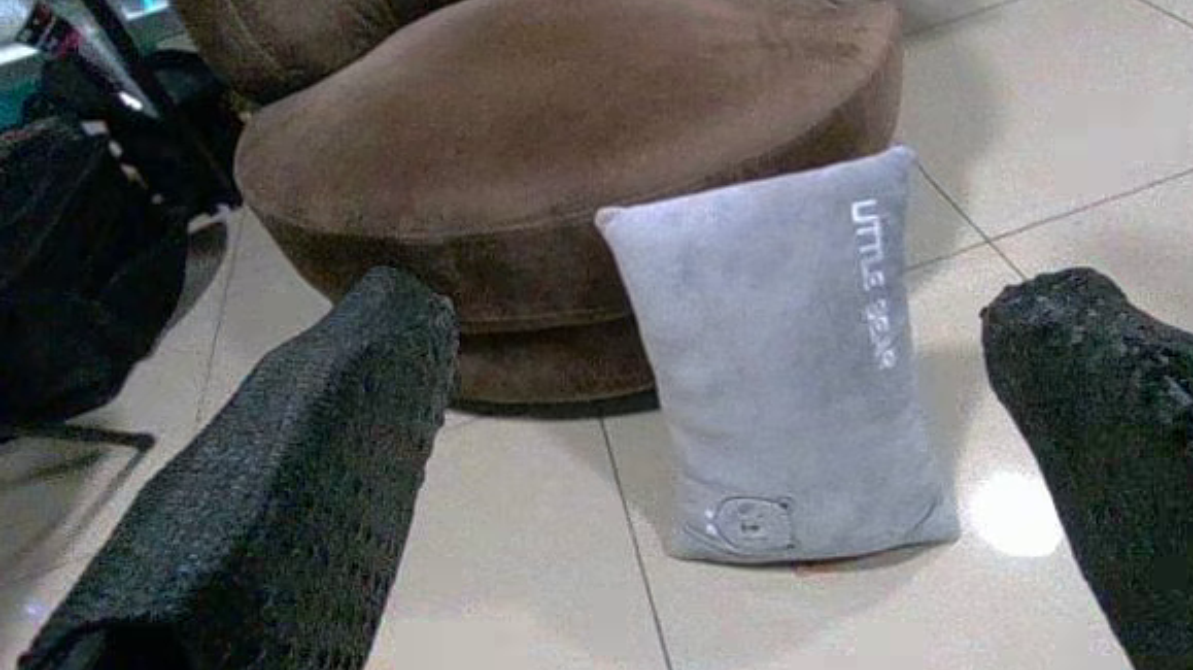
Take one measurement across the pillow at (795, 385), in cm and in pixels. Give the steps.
True size ≈ 36.0 cm
Endpoints: (753, 183), (832, 557)
Apparent size = √((832 − 753)² + (557 − 183)²) = 382 px
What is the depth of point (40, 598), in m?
1.016
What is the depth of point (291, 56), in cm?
102.3
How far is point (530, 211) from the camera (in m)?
0.789
